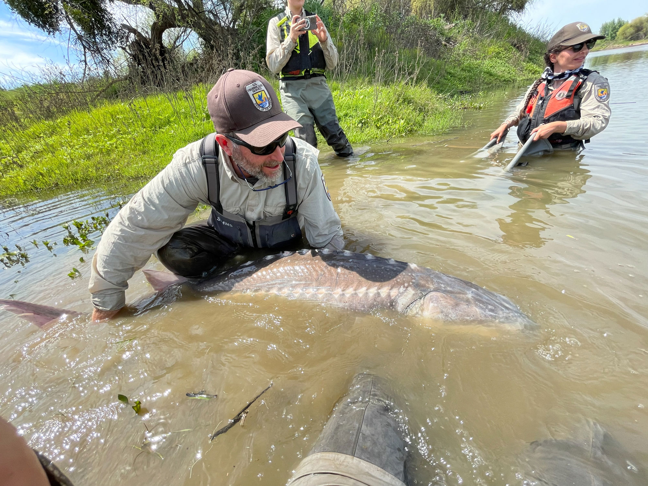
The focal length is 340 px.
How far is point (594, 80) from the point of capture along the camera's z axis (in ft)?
14.0

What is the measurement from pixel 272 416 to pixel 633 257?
2.69 meters

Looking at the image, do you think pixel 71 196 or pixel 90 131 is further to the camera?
pixel 90 131

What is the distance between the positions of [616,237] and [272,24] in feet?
15.8

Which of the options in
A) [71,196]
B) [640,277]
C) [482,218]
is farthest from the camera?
[71,196]

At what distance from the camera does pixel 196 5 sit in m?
10.9

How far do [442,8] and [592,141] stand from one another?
1949 centimetres

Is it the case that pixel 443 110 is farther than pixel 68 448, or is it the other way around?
pixel 443 110

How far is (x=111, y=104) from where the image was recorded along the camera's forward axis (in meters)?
9.91

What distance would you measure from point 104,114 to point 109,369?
8.59 m

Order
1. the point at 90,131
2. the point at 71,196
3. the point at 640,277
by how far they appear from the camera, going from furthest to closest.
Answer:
1. the point at 90,131
2. the point at 71,196
3. the point at 640,277

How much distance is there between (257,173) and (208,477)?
1.73 metres

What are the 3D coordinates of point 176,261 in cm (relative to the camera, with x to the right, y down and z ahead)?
(-120, 15, 281)

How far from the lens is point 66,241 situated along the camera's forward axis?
3.72 m

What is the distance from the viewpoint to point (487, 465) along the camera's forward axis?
1303 millimetres

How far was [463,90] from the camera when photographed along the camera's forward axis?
13078mm

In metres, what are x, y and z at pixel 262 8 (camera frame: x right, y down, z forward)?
(-2.12, -8.14, 11.95)

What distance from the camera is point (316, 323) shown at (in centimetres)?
219

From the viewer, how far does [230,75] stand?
2250 mm

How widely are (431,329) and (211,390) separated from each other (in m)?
1.27

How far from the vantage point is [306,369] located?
1.86m

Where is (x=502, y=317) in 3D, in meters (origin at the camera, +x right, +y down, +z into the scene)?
(1.02, 0.42, 1.97)
